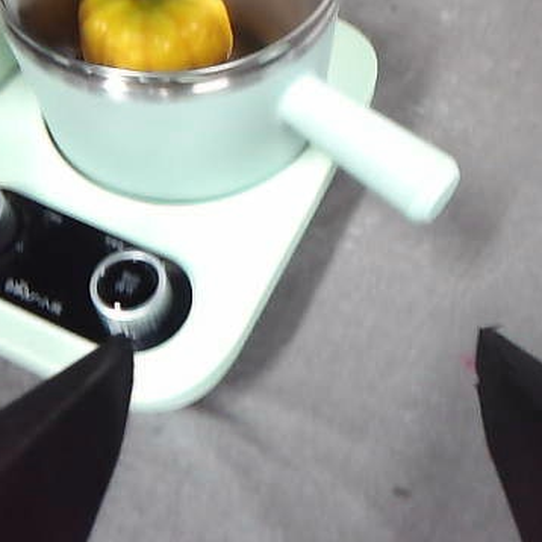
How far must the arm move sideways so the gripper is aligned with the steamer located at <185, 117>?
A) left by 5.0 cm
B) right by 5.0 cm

A

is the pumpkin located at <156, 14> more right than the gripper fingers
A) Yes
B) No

B

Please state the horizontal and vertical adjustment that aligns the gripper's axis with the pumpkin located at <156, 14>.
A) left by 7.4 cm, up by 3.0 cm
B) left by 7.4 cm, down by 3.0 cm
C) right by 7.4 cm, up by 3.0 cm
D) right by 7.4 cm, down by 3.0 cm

A

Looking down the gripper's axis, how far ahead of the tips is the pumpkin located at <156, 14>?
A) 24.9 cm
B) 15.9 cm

A

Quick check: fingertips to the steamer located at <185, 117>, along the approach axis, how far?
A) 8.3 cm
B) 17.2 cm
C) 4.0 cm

B

